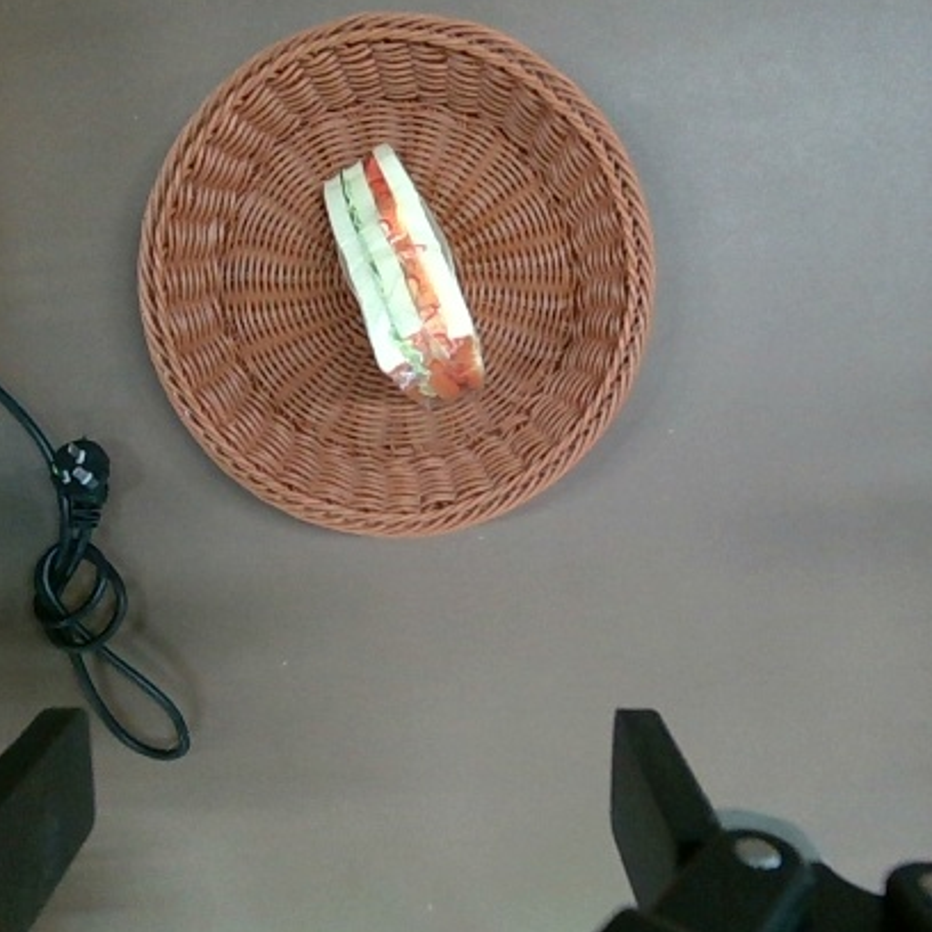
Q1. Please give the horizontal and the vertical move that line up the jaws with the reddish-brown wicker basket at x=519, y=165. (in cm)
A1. right: 7.0; up: 15.3

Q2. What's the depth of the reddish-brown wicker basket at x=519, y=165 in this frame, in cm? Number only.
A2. 53.0

